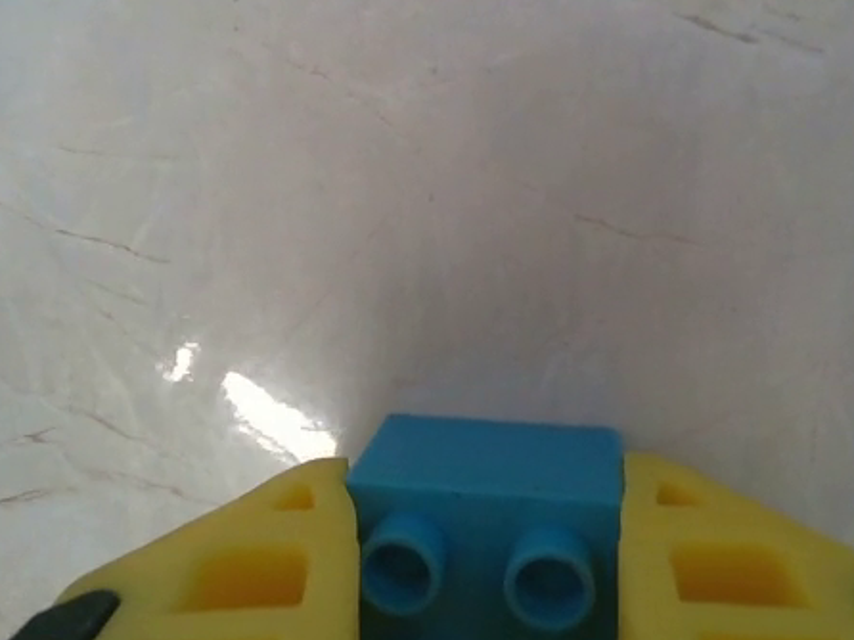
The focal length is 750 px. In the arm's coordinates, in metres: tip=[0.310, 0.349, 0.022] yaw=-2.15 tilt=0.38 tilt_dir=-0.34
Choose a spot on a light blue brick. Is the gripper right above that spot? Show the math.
Light blue brick: at (485, 480)
Going straight down, the gripper lands at: (487, 506)
Error right in the picture ≈ 0.000 m
Error up in the picture ≈ 0.009 m
Picture right, in the arm's axes = (cos(yaw), sin(yaw)) = (cos(-2.15), sin(-2.15)) = (-0.547, -0.837)
Picture up, in the arm's axes = (-sin(yaw), cos(yaw)) = (0.837, -0.547)
Move = error right · picture right + error up · picture up = 0.000 · (-0.547, -0.837) + 0.009 · (0.837, -0.547) = (0.008, -0.005) m
New position = tip + move = (0.310, 0.349) + (0.008, -0.005) = (0.318, 0.344) m
Distance to move = √(0.008² + (-0.005)²) = 0.009 m
Lined up (within 0.02 m)? 0.009 < 0.02, so yes
